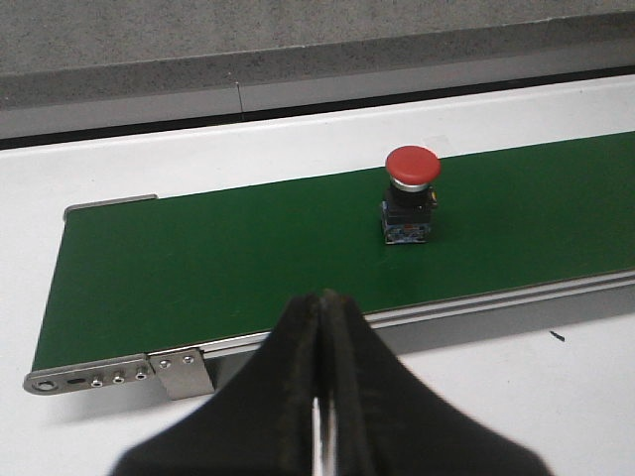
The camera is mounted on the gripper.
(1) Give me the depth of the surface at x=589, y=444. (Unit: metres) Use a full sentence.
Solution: From where the picture was taken, the surface at x=589, y=444 is about 0.345 m away.
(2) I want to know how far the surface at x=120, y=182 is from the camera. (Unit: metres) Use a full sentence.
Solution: The camera sees the surface at x=120, y=182 at a depth of 0.539 m.
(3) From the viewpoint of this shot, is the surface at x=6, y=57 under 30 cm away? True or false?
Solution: false
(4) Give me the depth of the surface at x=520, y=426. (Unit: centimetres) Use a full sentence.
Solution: From where the picture was taken, the surface at x=520, y=426 is about 35.5 cm away.
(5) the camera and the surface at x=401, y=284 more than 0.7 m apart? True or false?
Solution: false
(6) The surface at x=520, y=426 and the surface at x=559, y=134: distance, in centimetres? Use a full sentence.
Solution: The straight-line distance between the surface at x=520, y=426 and the surface at x=559, y=134 is 35.9 cm.
